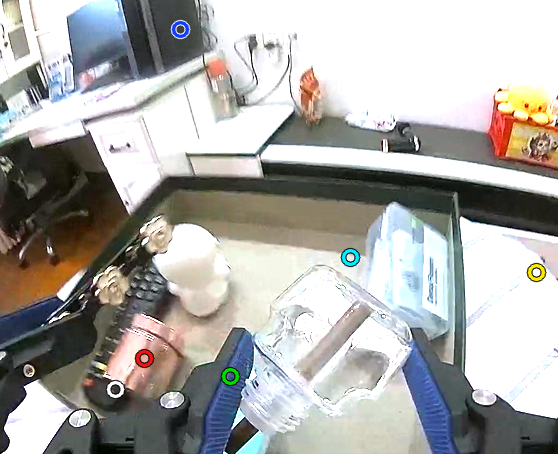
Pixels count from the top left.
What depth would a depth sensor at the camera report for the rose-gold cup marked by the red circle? 0.191 m
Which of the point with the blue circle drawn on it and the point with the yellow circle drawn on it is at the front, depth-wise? the point with the yellow circle drawn on it
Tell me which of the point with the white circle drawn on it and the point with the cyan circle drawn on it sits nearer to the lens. the point with the white circle drawn on it
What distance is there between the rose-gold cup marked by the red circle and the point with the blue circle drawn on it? 1.260 m
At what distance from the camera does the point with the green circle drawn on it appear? 0.089 m
